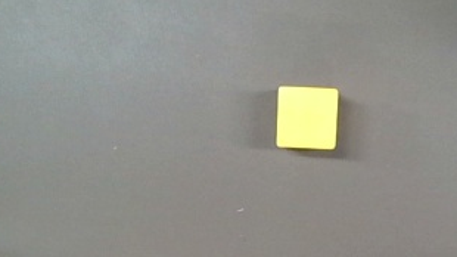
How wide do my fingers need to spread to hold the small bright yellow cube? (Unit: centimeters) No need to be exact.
5 centimeters.
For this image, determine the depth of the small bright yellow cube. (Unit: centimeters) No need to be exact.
47 centimeters.
